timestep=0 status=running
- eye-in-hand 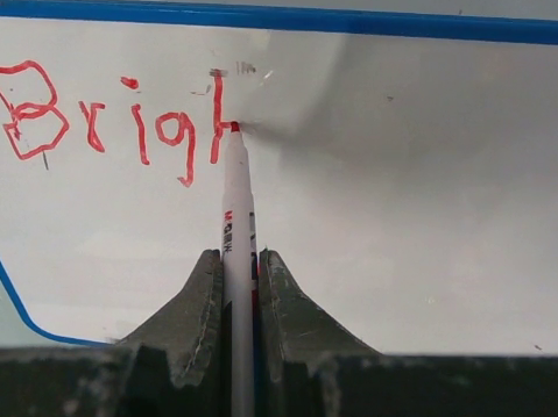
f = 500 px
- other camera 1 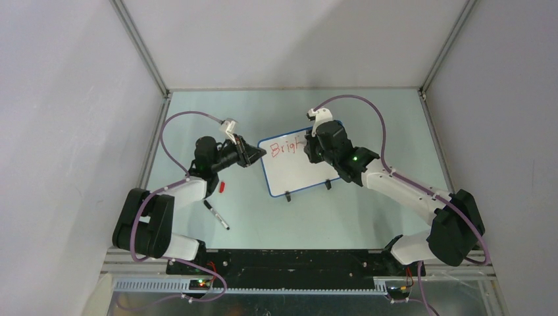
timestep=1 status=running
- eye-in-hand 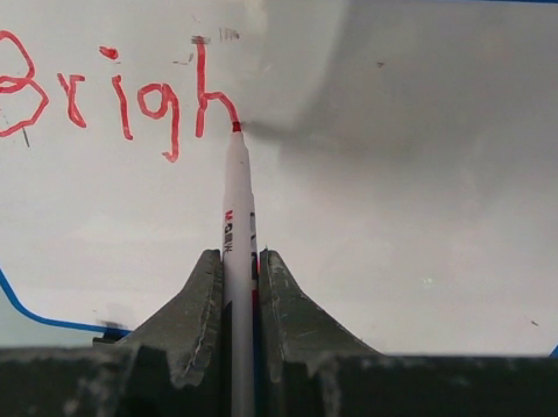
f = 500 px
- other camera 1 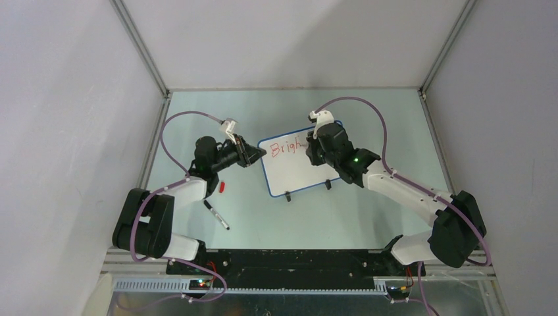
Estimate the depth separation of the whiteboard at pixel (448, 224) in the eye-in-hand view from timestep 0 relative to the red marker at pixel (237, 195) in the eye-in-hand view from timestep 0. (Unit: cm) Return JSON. {"estimate_cm": 4.8}
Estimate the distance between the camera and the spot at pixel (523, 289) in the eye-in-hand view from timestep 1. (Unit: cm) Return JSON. {"estimate_cm": 21.9}
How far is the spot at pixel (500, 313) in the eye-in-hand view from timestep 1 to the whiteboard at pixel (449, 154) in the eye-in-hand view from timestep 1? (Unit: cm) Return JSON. {"estimate_cm": 9.8}
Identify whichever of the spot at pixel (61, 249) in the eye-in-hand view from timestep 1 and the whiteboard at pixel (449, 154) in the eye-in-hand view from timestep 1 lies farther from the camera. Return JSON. {"estimate": "spot at pixel (61, 249) in the eye-in-hand view from timestep 1"}
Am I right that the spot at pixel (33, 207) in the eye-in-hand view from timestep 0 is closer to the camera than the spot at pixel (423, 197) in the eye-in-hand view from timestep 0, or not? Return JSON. {"estimate": false}
